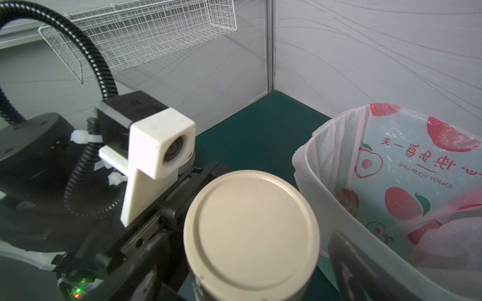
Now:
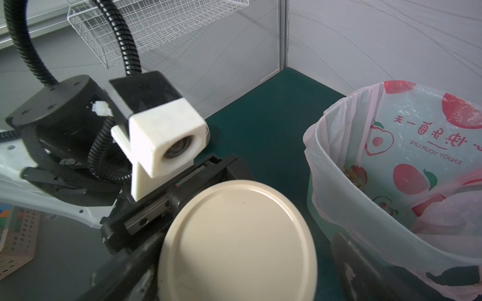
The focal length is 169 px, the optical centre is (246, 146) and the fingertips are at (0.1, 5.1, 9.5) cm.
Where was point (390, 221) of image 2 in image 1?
[383, 249]
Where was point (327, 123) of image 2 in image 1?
[317, 144]
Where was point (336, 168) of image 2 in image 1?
[326, 191]
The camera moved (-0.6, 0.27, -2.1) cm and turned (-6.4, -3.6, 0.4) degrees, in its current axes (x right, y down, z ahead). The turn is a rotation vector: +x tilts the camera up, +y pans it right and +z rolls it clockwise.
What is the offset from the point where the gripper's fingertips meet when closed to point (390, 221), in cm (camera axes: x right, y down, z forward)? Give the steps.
In image 1: (383, 249)
Lens distortion: small
Without the rotation = (383, 249) rotated by (6.4, 3.6, -0.4) degrees = (393, 228)
Shift in y = 228 - 221 = 7 px, too small to triangulate
Depth: about 16.9 cm
Right of the camera: about 14.3 cm
Down from the camera: about 7.1 cm
From the fingertips = (right, down, depth) - fingertips = (14.3, 7.1, 16.9) - (0.1, 5.1, 9.5) = (14.2, 2.0, 7.4) cm
Would closing now pinch that exact spot? no
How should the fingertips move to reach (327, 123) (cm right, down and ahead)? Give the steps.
In image 1: (317, 144)
Lens distortion: small
Without the rotation = (317, 144) rotated by (6.4, 3.6, -0.4) degrees = (330, 124)
Shift in x = 330 - 327 = 3 px, too small to triangulate
Depth: about 26.7 cm
Right of the camera: about 12.7 cm
Down from the camera: about -3.5 cm
From the fingertips = (right, down, depth) - fingertips = (12.7, -3.5, 26.7) - (0.1, 5.1, 9.5) = (12.6, -8.6, 17.2) cm
Would closing now pinch that exact spot? no
